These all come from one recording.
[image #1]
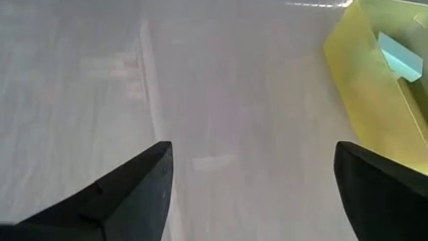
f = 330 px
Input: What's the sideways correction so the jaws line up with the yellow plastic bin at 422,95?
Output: From here, 0.222 m right.
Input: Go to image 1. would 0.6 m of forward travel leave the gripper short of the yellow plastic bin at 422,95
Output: no
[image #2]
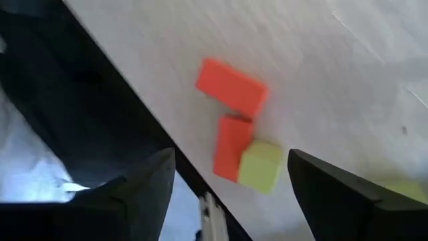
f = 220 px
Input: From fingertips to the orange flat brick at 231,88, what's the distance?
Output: I estimate 0.092 m.
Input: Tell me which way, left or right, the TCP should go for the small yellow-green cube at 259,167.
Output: My answer: right.
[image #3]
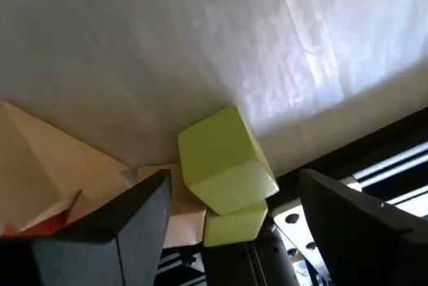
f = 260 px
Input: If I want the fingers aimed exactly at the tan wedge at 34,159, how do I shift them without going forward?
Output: Move 0.076 m left and 0.014 m up.
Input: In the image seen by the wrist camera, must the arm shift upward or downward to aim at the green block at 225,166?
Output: Looks like up.
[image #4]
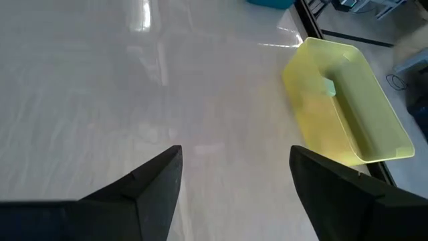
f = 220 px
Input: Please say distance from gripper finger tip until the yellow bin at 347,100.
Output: 0.344 m from the fingertips.
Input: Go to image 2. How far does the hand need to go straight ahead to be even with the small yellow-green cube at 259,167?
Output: 0.059 m more.
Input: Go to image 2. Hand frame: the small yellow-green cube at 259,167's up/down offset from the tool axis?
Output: Move 0.044 m down.
